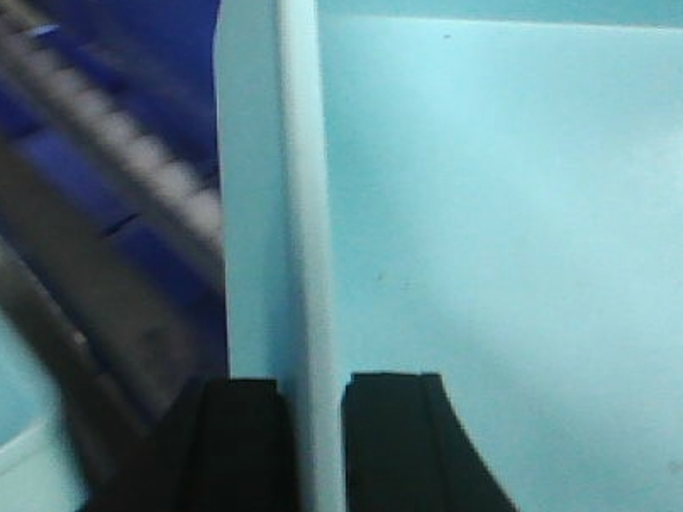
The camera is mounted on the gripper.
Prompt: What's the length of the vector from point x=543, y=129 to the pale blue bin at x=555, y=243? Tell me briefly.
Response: Around 3.0 cm, point to point.

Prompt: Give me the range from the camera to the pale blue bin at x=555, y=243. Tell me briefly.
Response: 20.4 cm.

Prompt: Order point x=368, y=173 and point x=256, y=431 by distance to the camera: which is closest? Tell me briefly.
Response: point x=256, y=431

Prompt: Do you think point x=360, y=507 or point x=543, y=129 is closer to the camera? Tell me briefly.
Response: Point x=360, y=507, it seems.

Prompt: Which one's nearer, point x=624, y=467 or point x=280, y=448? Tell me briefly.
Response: Looks like point x=280, y=448.

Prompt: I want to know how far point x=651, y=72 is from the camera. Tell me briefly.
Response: Its depth is about 22.4 cm.

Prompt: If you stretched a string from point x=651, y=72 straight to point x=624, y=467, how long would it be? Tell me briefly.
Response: 10.2 cm or so.

